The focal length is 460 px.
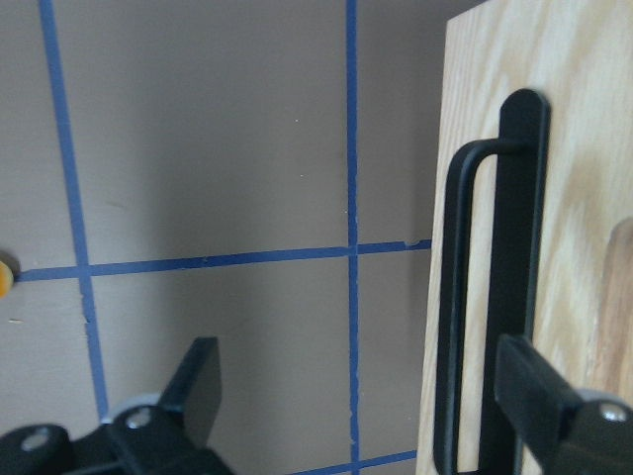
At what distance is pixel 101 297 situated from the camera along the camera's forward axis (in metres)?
0.400

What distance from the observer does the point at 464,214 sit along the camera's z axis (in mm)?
210

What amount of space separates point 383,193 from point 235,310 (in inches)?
6.99

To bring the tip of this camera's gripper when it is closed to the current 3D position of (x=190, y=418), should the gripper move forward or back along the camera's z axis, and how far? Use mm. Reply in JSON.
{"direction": "back", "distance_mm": 46}

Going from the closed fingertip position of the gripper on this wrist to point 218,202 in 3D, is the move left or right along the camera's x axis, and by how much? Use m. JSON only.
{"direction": "left", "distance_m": 0.105}

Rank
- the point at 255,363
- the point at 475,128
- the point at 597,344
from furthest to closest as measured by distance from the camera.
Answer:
the point at 255,363 > the point at 475,128 > the point at 597,344

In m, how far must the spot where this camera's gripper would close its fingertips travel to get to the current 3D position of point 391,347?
0.335

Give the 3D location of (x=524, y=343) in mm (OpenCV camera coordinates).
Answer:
(59, 32, 136)

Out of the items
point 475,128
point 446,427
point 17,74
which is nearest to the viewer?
point 446,427

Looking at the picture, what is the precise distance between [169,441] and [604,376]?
0.666 feet

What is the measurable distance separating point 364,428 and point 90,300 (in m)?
0.301

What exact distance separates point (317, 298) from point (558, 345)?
0.826ft

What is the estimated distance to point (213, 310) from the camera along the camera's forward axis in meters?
0.426

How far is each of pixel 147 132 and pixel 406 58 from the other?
23.8 centimetres

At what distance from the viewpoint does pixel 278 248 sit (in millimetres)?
430

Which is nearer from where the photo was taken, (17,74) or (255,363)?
(17,74)

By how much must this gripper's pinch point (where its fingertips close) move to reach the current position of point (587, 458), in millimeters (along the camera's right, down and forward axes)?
(34, 0, -80)

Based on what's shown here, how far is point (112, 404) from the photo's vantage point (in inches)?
16.57

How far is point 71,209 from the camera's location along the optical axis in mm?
380

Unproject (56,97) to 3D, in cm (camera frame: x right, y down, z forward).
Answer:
(-21.0, -10.9, 36.2)

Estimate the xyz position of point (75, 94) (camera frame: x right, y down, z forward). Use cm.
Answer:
(-19.7, -11.2, 36.5)

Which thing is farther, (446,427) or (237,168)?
(237,168)

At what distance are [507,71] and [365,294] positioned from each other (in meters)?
0.265

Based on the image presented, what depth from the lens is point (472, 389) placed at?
0.954ft

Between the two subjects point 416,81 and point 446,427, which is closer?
point 446,427

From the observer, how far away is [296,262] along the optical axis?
0.437 m

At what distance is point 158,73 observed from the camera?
37.6 centimetres
